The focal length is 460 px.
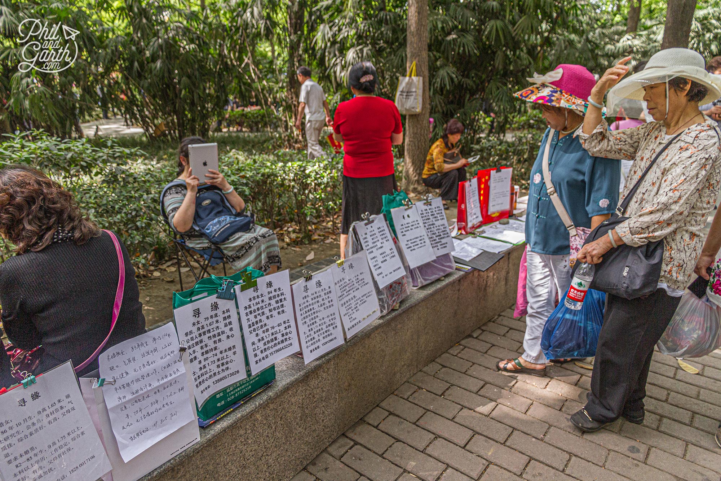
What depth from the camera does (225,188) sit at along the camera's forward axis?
135 inches

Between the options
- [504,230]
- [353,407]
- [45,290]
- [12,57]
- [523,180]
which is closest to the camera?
[45,290]

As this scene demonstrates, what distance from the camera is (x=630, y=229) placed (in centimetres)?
214

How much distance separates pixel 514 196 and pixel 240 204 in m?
2.81

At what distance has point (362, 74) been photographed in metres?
3.84

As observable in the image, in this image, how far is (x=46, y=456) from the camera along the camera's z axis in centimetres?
135

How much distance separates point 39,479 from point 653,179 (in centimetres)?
265

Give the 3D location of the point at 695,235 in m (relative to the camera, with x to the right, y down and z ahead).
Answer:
(1.60, -0.03, 2.18)

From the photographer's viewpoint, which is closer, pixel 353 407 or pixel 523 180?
pixel 353 407

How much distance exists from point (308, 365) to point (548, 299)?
1.71 meters

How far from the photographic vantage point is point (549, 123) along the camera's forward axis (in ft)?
9.14

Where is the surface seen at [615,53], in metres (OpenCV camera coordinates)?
(7.02, -5.14, 12.60)

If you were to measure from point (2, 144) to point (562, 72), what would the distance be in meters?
4.18

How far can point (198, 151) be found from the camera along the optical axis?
10.5 feet

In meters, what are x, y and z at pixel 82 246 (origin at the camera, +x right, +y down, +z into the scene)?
(-1.08, 0.02, 1.78)

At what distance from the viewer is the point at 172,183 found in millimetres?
3312

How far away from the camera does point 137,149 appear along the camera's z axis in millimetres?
4199

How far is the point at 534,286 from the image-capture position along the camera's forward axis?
3066 mm

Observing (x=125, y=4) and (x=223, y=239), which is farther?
(x=125, y=4)

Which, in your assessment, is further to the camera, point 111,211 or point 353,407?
point 111,211

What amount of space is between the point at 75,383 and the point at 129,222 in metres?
2.84

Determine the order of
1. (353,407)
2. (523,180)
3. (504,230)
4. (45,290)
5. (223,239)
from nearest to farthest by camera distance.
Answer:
(45,290), (353,407), (223,239), (504,230), (523,180)

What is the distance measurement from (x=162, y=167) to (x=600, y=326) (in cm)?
419
